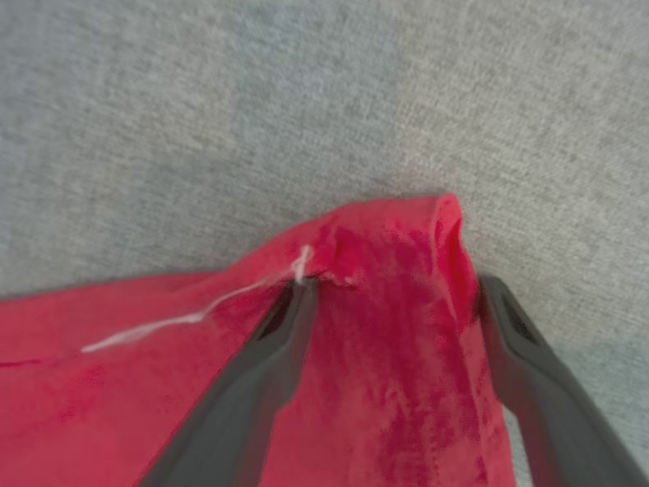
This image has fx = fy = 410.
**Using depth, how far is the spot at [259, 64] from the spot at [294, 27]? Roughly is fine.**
1 cm

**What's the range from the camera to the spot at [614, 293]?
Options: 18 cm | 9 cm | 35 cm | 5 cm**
9 cm

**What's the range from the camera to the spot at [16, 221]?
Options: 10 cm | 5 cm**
10 cm

